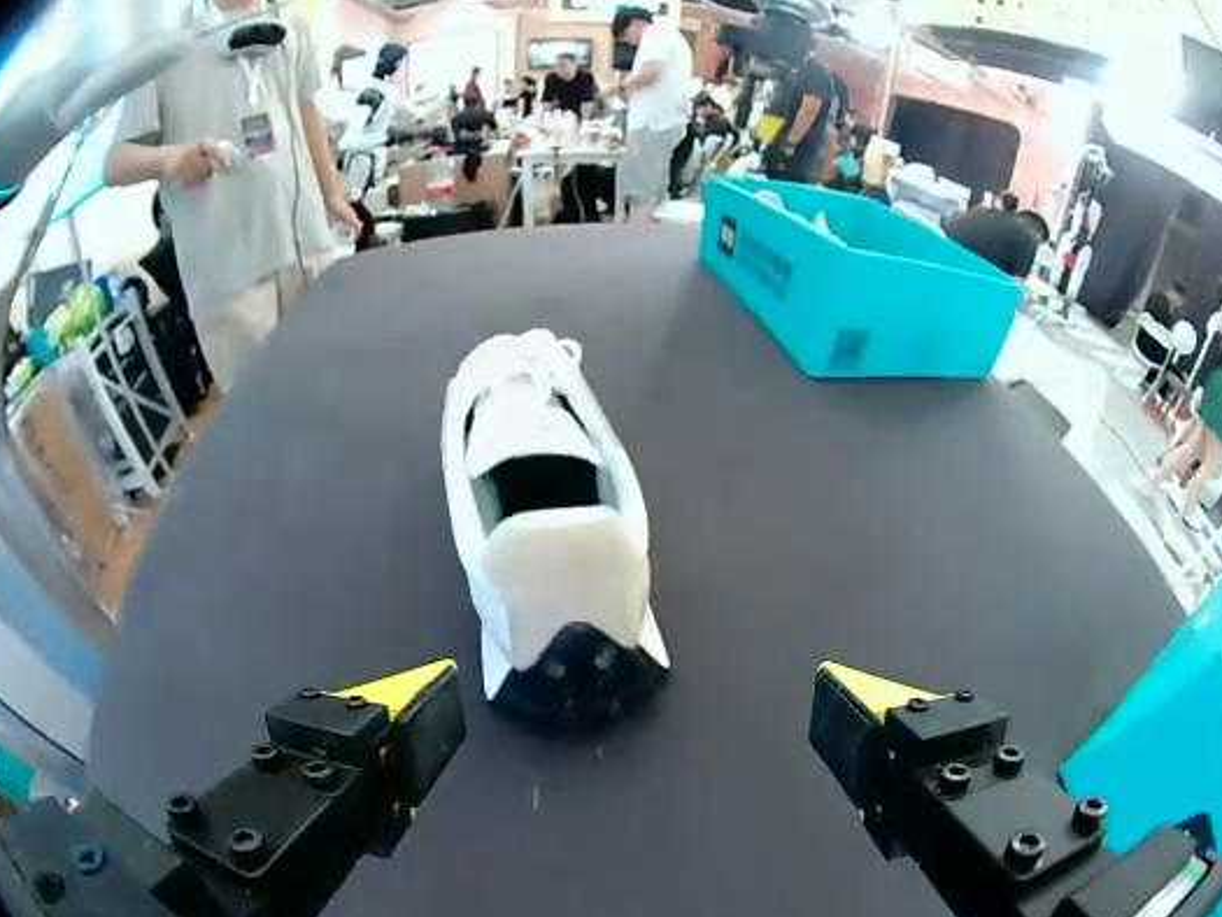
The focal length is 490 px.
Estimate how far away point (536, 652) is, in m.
0.178
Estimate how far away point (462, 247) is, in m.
0.729
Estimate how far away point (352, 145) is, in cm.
196.5
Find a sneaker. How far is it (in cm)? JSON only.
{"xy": [543, 517], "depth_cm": 15.9}
